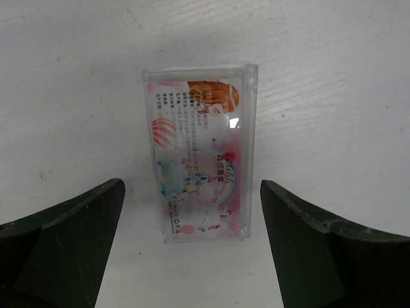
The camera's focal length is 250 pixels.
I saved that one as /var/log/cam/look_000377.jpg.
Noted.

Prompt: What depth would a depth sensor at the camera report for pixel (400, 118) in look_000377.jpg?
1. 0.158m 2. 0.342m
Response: 1

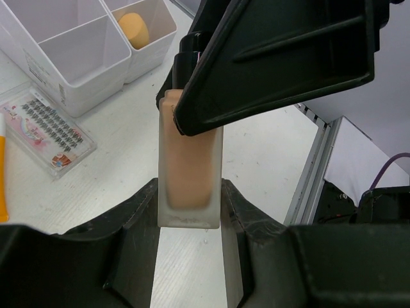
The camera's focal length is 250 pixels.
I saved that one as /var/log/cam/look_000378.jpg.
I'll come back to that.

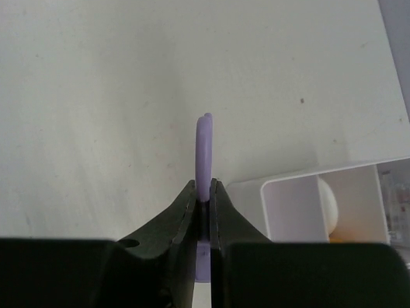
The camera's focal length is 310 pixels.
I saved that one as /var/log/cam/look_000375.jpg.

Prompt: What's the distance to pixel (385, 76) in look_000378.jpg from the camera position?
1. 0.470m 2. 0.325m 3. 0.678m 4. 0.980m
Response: 1

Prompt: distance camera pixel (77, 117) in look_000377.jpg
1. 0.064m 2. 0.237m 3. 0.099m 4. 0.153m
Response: 4

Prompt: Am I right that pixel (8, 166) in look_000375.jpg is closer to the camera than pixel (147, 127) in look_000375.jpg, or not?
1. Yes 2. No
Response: 1

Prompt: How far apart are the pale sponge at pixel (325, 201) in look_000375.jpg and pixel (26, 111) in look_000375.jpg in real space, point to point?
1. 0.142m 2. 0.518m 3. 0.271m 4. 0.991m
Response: 3

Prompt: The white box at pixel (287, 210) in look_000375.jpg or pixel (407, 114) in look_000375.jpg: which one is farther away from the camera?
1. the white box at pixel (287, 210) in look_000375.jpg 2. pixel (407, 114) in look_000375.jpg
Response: 2

